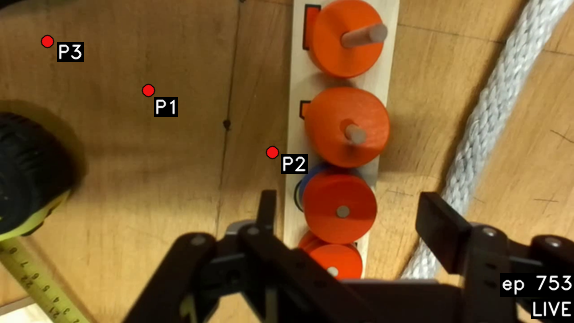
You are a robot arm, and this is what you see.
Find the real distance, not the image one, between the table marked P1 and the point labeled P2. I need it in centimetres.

7.6 cm

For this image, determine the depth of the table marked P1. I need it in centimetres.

17.7 cm

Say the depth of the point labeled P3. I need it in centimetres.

16.7 cm

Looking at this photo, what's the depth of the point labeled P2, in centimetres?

19.4 cm

